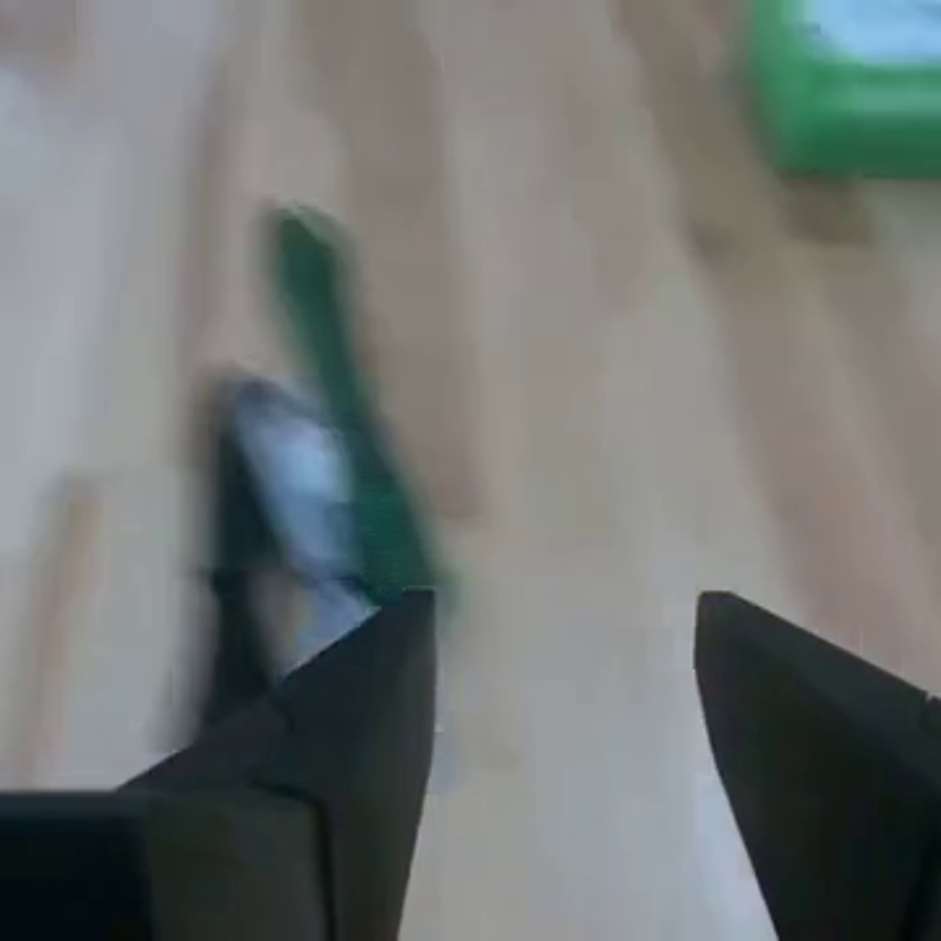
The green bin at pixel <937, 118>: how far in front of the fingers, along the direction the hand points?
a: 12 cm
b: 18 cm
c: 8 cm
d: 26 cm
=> d
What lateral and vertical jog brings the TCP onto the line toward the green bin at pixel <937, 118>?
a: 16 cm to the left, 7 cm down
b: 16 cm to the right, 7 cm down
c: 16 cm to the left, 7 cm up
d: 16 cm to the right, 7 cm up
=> d
